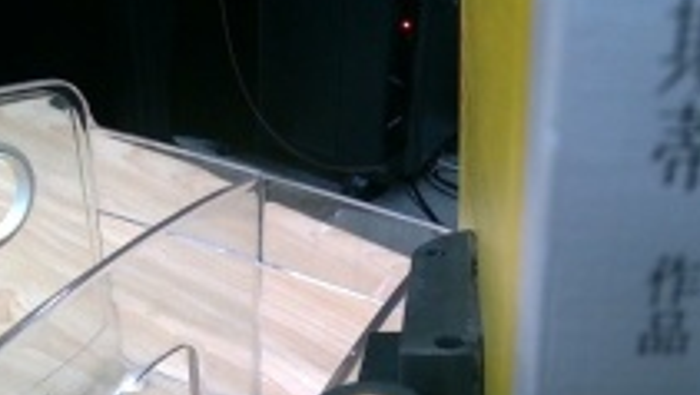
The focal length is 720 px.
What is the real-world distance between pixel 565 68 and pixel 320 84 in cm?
160.5

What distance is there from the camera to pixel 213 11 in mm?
1540

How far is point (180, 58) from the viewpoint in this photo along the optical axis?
161.1 centimetres

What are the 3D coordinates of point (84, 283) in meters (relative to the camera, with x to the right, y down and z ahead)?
(-0.071, 0.024, 0.210)

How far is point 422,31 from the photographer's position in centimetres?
160.4

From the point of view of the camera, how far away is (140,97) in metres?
1.566

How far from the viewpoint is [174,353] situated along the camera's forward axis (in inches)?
10.69

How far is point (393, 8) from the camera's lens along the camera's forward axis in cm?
150.4

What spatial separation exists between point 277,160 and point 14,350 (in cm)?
154.1

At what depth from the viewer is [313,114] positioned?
5.449 ft

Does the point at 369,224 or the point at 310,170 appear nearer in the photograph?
the point at 369,224

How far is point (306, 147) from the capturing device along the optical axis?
1.709m

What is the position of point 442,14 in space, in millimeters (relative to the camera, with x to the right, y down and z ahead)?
(208, -399, 1591)

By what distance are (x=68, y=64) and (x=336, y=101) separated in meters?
0.526

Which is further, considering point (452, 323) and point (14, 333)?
point (14, 333)

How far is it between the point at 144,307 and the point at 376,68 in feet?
4.504

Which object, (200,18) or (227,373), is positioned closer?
(227,373)
